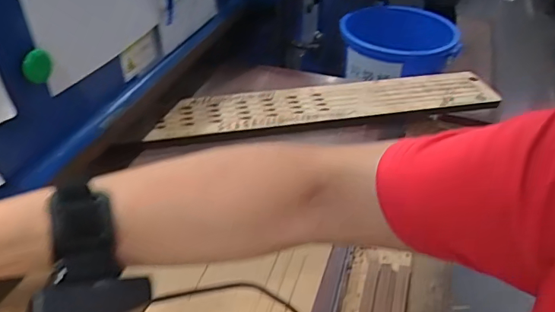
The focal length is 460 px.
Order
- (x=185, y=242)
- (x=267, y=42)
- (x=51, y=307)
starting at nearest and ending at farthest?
(x=51, y=307), (x=185, y=242), (x=267, y=42)

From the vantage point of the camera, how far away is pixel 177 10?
80.3 cm

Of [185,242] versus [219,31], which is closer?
[185,242]

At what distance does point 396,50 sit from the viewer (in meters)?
2.096

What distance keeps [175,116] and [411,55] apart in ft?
5.076

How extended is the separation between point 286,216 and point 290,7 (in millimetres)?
977

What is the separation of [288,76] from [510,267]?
0.765 meters

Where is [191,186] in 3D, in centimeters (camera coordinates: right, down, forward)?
(-5.7, 2.1, 30.5)

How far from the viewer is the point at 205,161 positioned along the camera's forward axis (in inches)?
12.23

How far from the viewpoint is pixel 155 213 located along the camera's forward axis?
0.983 feet

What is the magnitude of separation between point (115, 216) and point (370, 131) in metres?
0.656

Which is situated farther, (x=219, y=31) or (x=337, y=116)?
(x=219, y=31)

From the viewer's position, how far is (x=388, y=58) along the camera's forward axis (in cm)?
210.1

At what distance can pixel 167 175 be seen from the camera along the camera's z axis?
0.302m

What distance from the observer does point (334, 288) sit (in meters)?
0.589

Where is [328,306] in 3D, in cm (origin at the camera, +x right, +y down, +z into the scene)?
(6.5, 19.2, 58.5)

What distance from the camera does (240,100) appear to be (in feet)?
2.943

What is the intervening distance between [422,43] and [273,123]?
5.048ft

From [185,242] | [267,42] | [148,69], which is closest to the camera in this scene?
[185,242]

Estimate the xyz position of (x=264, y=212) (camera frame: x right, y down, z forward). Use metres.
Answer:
(-0.009, 0.039, 0.318)

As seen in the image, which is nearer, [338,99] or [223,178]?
[223,178]

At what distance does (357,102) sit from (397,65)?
1297 mm

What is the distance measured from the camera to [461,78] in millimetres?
980
